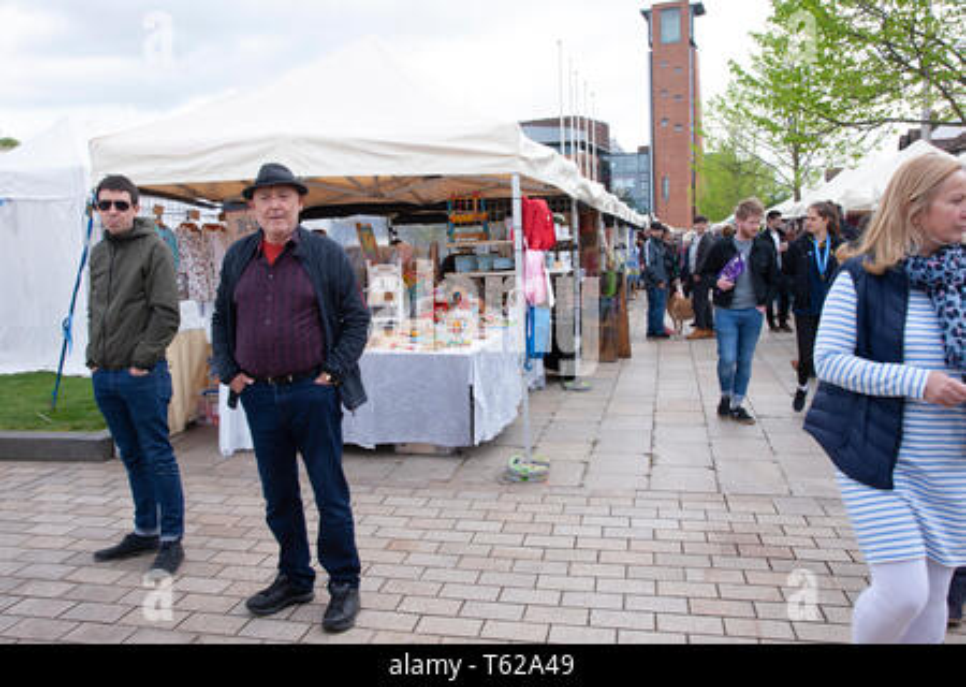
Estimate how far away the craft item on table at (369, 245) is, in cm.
718.8
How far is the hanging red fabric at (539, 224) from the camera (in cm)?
544.1
